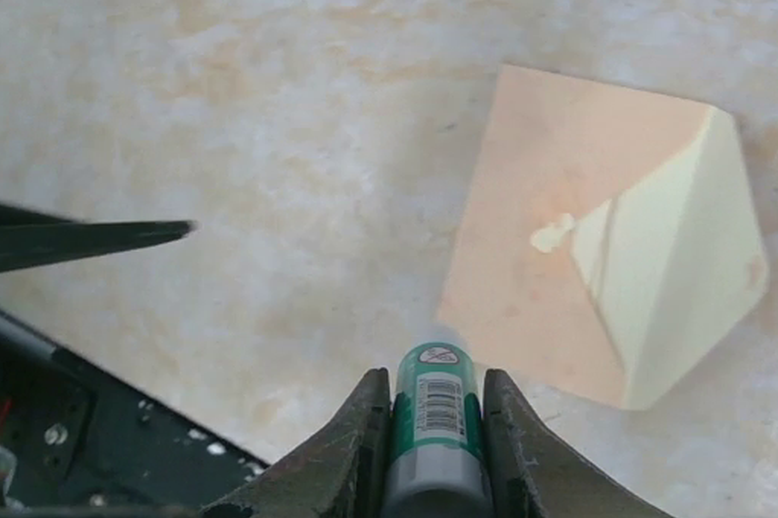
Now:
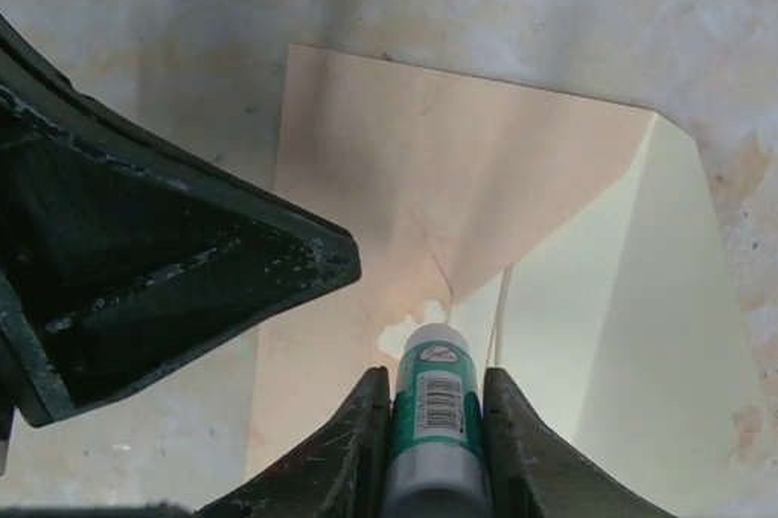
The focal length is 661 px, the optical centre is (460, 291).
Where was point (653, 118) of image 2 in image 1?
[712, 109]
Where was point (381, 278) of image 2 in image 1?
[537, 198]
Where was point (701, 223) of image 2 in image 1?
[741, 173]
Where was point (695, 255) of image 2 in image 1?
[736, 194]
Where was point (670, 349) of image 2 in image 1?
[719, 256]
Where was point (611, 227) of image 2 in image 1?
[683, 174]
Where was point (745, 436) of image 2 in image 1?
[770, 321]
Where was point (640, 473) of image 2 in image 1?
[696, 344]
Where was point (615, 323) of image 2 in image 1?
[683, 236]
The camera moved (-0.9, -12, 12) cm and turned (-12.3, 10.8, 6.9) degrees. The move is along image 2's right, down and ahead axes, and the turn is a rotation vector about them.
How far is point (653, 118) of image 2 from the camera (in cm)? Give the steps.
In image 1: (712, 109)
Lens distortion: small
Without the rotation = (712, 109) rotated by (12.3, -10.8, -6.9) degrees = (560, -65)
Disparity in y = -65 − 118 = -183 px
Pixels from centre = -65 − 291 = -356 px
Depth = (focal length × move down − pixels from centre × move ahead) ÷ disparity = (661 × (-12) − (-356) × 12) ÷ (-183) = (-7932 − (-4272)) ÷ (-183) = -3660 ÷ (-183) = 20.0 cm
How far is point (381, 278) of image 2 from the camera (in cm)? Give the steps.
In image 1: (537, 198)
Lens distortion: small
Without the rotation = (537, 198) rotated by (12.3, -10.8, -6.9) degrees = (391, 45)
Disparity in y = 45 − 278 = -233 px
Pixels from centre = 45 − 291 = -246 px
Depth = (focal length × move down − pixels from centre × move ahead) ÷ disparity = (661 × (-12) − (-246) × 12) ÷ (-233) = (-7932 − (-2952)) ÷ (-233) = -4980 ÷ (-233) = 21.4 cm
